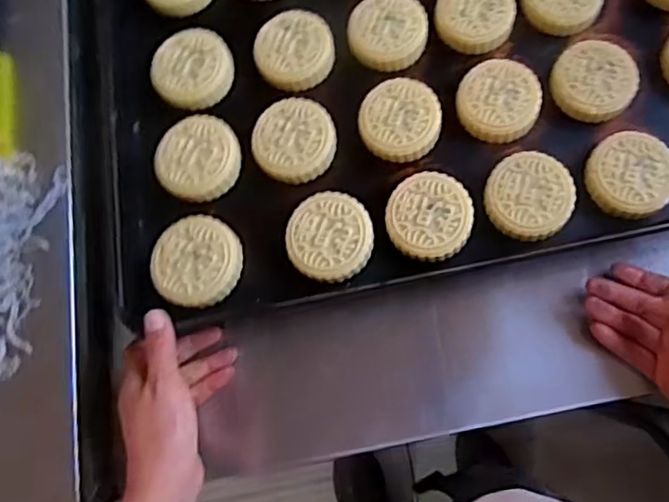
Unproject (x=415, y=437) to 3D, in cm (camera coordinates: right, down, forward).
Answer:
(6.8, 15.2, 51.7)

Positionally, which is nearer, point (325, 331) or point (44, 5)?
point (325, 331)

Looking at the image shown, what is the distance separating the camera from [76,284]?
53.5 centimetres

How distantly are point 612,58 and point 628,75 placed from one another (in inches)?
0.83

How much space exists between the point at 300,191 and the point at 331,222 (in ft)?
0.179

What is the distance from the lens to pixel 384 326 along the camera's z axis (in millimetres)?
533

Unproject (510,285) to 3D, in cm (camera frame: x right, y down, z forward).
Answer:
(15.3, 2.9, 52.0)

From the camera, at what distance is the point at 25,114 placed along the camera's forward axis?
0.599m

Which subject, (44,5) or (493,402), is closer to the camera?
(493,402)

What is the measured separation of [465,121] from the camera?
20.49 inches

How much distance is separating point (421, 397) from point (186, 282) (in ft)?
0.704

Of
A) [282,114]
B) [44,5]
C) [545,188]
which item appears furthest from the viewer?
[44,5]

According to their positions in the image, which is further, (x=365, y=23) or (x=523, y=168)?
(x=365, y=23)

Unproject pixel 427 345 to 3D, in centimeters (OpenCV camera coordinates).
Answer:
(8.1, 7.9, 52.8)

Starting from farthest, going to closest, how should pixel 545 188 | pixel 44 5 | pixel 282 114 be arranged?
pixel 44 5
pixel 282 114
pixel 545 188

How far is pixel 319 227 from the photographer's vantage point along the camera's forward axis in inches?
20.03

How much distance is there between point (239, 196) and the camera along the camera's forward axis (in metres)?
0.556

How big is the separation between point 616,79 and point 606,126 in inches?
1.62

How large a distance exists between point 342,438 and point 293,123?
0.266 meters

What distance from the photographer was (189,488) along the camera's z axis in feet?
1.446

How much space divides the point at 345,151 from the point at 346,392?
0.680ft

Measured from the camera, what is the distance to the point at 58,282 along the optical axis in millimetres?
530

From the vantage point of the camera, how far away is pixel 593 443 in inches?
46.95
